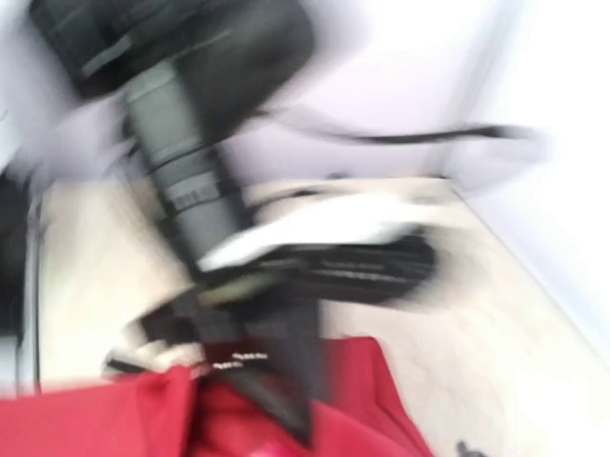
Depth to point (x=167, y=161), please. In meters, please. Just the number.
0.22
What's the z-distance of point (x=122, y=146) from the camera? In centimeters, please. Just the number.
22
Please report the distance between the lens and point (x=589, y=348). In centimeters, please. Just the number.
58
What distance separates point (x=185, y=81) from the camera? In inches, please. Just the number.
8
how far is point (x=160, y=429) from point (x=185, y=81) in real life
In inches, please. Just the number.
9
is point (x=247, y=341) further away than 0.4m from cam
no
